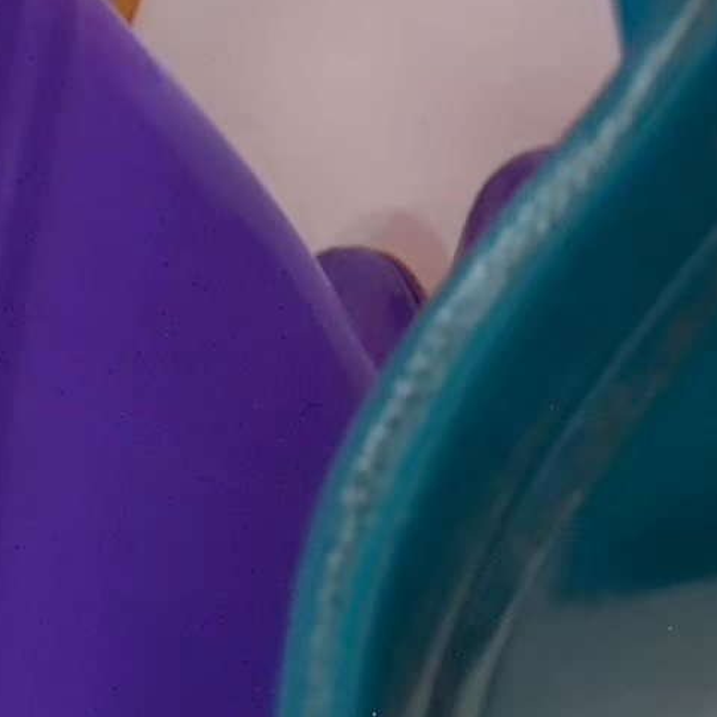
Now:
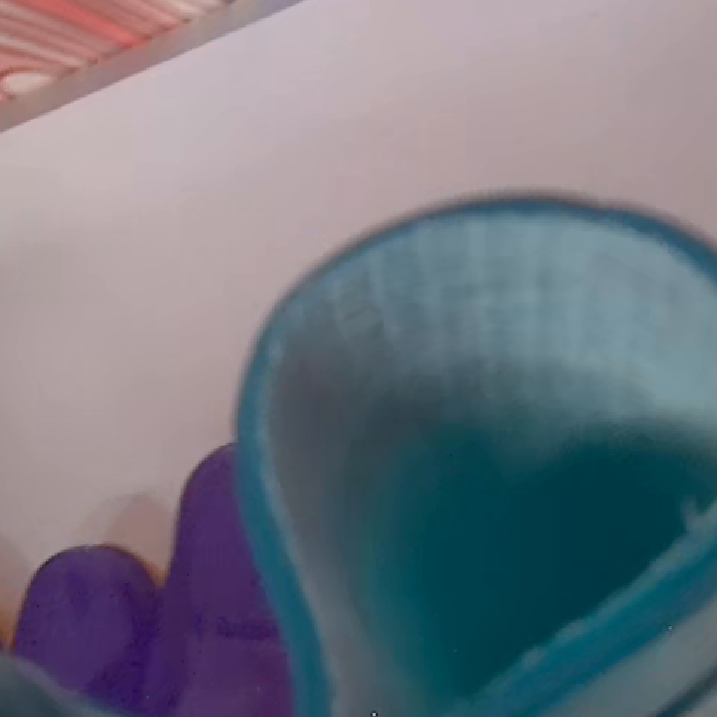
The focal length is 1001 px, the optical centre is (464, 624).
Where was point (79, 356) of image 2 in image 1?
[352, 60]
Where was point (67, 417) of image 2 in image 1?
[332, 124]
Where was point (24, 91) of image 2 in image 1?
out of view
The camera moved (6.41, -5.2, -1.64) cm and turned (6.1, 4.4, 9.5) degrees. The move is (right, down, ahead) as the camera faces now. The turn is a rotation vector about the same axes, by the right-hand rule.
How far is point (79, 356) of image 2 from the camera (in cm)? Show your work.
In image 1: (352, 60)
Lens distortion: small, but non-square pixels can throw off triangulation
Estimated depth ≈ 47.3 cm
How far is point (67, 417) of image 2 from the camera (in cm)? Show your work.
In image 1: (332, 124)
Lens distortion: small, but non-square pixels can throw off triangulation
Estimated depth ≈ 46.8 cm
